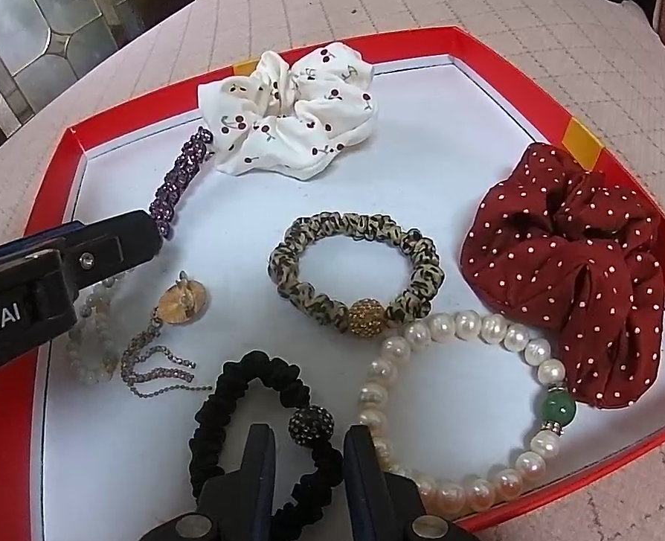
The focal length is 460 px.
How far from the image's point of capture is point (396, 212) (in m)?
0.193

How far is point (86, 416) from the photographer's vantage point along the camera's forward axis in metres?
0.150

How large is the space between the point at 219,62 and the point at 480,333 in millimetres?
314

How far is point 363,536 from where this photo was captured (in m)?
0.076

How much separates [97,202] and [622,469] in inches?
10.99

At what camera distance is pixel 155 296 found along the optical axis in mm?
180

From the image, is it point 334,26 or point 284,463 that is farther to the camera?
point 334,26

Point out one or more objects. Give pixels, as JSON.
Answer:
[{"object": "pale green bead bracelet", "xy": [93, 345]}, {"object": "pearl bracelet", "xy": [470, 394]}, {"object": "chain", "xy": [145, 351]}, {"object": "black hair tie", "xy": [225, 407]}]

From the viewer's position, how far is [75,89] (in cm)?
39.7

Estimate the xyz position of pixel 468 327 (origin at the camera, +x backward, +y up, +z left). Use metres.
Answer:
(-0.148, -0.018, -0.046)

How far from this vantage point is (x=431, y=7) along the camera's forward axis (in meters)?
0.349

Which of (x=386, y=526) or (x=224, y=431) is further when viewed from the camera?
(x=224, y=431)

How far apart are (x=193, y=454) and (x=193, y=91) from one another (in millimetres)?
219

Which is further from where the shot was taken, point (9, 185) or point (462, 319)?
point (9, 185)

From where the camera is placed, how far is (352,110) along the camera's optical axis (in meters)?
0.199

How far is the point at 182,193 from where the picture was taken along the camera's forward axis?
8.69 inches

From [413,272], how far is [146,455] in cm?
11.4

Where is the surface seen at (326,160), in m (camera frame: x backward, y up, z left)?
(-0.201, 0.049, 0.002)
